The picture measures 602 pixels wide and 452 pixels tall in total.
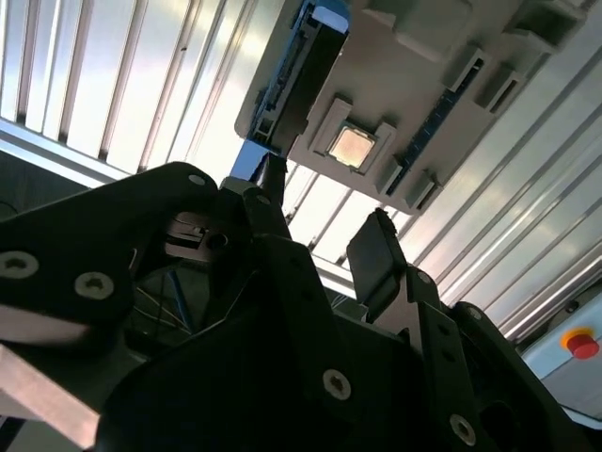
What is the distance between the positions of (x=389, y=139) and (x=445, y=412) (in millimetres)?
298

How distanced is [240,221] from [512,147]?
34.5 cm

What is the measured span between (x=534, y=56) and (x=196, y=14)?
0.287 meters

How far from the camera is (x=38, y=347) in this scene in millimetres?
62

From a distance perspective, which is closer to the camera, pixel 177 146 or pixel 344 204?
pixel 177 146

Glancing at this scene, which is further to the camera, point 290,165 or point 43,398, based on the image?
point 290,165

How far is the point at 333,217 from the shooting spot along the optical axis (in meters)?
0.408

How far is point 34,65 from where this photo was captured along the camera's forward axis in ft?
1.086

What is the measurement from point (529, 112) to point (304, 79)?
0.265 metres

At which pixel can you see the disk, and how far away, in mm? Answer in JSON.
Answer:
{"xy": [301, 75], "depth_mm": 184}

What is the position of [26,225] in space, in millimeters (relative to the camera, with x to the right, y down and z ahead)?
(-52, 0, 71)

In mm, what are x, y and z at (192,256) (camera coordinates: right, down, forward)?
(-30, 9, 104)

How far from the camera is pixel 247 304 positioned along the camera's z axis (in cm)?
9.2

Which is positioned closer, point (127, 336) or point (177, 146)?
point (127, 336)

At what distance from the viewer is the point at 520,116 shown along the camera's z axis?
344mm

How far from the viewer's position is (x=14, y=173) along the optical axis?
1.320 metres

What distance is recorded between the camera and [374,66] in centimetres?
31.6

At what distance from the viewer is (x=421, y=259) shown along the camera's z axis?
435 millimetres
